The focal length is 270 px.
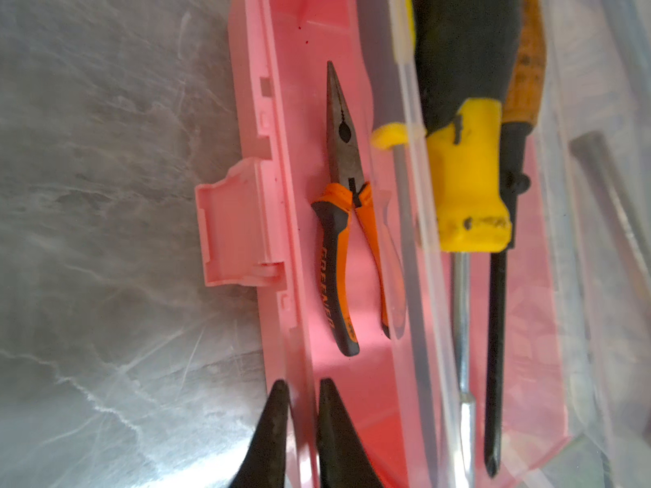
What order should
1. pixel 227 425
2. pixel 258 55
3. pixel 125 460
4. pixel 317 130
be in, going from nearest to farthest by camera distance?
pixel 258 55, pixel 125 460, pixel 227 425, pixel 317 130

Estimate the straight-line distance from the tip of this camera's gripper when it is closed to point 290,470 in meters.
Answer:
0.027

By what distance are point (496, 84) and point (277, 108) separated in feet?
0.217

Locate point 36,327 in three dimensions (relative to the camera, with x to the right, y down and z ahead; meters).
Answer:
(-0.115, 0.031, 0.099)

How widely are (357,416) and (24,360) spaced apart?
161 mm

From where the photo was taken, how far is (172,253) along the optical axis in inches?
5.12

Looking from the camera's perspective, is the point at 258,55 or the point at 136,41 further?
the point at 136,41

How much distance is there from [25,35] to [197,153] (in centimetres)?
7.7

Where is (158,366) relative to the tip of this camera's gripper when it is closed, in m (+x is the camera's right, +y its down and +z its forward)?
(-0.070, 0.004, 0.029)

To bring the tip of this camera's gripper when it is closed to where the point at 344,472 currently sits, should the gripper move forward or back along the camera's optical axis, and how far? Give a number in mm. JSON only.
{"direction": "back", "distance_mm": 34}

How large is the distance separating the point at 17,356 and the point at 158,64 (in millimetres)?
136

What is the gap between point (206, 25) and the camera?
148 millimetres

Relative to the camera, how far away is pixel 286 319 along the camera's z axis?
0.089 m

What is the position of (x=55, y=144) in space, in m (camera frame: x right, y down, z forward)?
(-0.115, -0.039, 0.106)

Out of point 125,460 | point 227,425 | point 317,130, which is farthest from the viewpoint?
point 317,130

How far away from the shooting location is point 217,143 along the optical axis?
0.483ft

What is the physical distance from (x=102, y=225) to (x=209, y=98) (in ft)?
0.273

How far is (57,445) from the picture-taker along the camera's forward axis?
0.330 ft

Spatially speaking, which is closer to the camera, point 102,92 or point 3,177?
point 3,177

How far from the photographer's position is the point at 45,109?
0.104m

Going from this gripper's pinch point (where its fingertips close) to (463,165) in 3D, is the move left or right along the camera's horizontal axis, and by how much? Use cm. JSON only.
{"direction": "right", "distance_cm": 4.9}

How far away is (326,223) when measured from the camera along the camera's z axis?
0.521ft

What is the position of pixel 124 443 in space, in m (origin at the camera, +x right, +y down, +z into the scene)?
(-0.089, 0.082, 0.114)

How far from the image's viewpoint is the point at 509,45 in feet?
0.277

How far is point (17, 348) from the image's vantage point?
95mm

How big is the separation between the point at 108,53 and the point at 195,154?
5.5 centimetres
